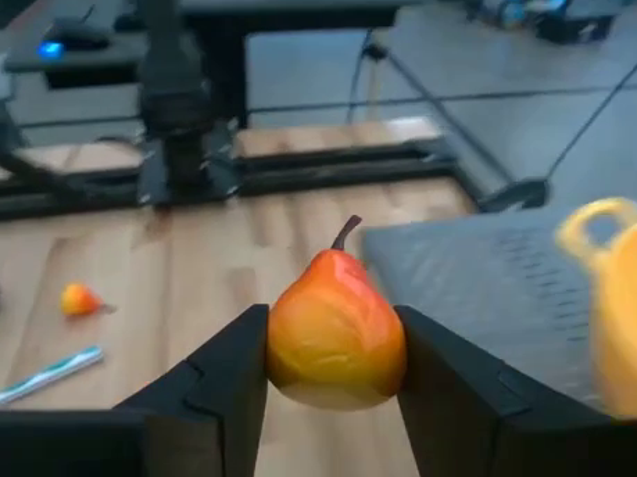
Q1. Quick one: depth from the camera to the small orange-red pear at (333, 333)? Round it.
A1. It's 0.09 m away.

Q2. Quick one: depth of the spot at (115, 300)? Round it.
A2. It's 0.45 m away.

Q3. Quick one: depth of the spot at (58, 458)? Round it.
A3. It's 0.03 m away.

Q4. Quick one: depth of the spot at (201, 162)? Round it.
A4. It's 0.56 m away.

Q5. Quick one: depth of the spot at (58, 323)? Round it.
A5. It's 0.43 m away.

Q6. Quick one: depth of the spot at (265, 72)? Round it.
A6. It's 3.23 m away.

